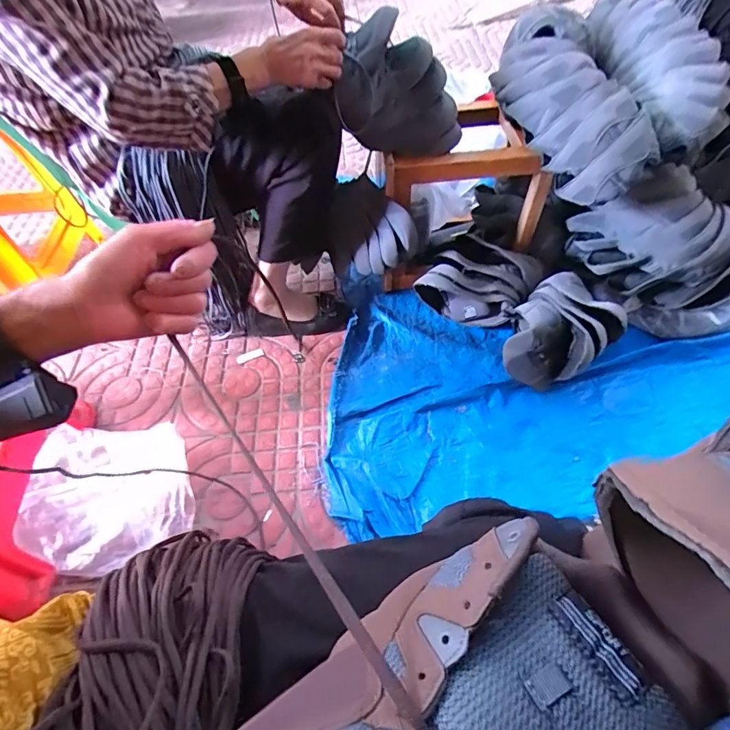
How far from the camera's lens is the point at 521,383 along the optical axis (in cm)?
87.1

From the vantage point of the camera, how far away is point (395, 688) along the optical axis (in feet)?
0.591

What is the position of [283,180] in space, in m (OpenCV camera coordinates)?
(-0.138, -0.310, 0.763)

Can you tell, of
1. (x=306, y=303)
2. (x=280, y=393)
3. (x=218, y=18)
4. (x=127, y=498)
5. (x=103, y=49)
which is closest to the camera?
(x=103, y=49)

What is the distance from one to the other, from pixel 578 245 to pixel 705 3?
0.542m

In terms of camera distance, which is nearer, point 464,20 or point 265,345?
point 265,345

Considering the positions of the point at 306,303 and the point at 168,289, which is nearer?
the point at 168,289

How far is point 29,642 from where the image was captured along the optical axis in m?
0.302

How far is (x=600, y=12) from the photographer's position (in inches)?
32.78

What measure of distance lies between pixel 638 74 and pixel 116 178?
2.874 ft

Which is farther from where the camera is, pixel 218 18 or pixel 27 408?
pixel 218 18

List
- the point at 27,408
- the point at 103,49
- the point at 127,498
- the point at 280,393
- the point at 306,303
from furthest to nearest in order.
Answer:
the point at 306,303 → the point at 280,393 → the point at 127,498 → the point at 103,49 → the point at 27,408

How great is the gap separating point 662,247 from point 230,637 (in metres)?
0.900

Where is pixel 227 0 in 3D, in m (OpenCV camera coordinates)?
(-0.530, -1.404, 1.752)

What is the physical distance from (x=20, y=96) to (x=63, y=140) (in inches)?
2.90

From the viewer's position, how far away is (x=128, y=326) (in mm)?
309

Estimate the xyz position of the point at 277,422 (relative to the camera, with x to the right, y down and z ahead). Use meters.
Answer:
(-0.166, 0.109, 0.863)

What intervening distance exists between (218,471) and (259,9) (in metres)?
1.761

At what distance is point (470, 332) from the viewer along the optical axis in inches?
38.74

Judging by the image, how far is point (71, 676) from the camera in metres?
0.302

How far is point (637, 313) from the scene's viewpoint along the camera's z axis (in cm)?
92.0

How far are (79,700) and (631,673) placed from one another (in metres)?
0.314

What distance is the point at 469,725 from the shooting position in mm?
174
